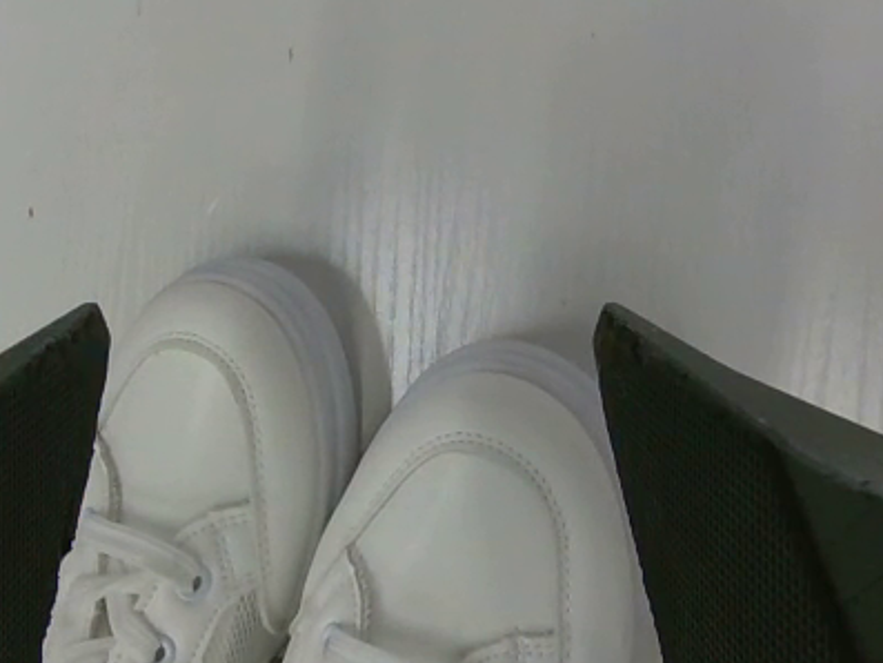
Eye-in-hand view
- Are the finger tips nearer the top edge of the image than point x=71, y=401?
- Yes.
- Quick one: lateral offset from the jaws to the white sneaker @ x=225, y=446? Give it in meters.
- 0.034 meters left, approximately.
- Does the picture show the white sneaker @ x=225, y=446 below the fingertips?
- Yes.
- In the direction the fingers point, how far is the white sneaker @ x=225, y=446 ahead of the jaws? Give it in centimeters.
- 2.1 centimeters forward.
